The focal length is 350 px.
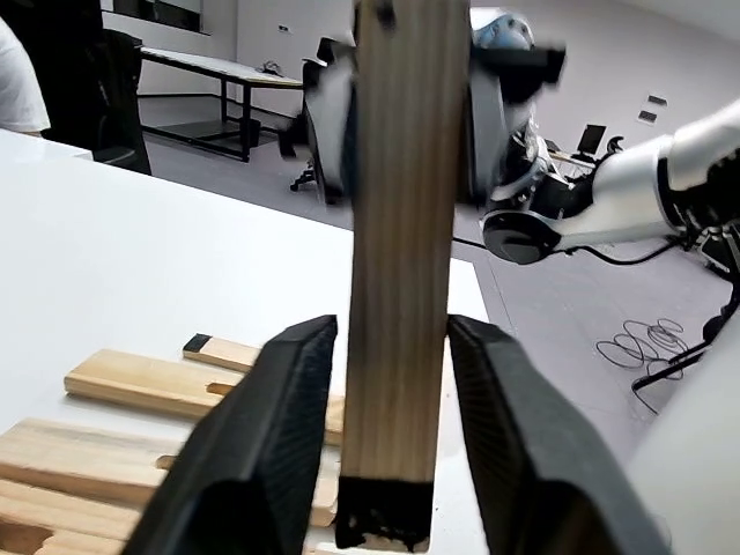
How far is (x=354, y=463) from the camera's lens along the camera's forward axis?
0.101m

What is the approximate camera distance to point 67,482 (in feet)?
0.622

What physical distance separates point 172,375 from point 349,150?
25.1 cm

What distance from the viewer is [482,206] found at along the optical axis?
104mm

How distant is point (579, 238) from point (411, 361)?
29.8cm

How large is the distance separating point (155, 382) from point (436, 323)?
0.252 metres

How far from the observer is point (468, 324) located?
90 millimetres

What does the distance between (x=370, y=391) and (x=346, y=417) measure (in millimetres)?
11

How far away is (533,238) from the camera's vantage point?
333mm

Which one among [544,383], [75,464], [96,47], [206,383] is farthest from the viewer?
[96,47]

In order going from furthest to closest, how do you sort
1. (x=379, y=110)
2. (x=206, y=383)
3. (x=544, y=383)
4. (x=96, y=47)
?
(x=96, y=47), (x=206, y=383), (x=379, y=110), (x=544, y=383)

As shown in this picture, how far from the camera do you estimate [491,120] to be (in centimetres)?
10.5

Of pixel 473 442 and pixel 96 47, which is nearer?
pixel 473 442

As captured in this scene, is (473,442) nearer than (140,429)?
Yes

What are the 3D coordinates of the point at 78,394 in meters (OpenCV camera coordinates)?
(-0.223, 0.070, 0.259)

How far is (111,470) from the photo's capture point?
19.8 centimetres

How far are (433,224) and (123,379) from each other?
0.895ft

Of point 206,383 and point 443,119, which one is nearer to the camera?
point 443,119

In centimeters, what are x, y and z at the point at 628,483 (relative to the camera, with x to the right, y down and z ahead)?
(3.4, 2.5, 4.7)

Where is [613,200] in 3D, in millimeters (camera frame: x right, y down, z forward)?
(199, -85, 300)

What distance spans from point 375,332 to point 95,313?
356 millimetres

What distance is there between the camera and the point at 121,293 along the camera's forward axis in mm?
363

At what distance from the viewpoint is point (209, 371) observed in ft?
0.942
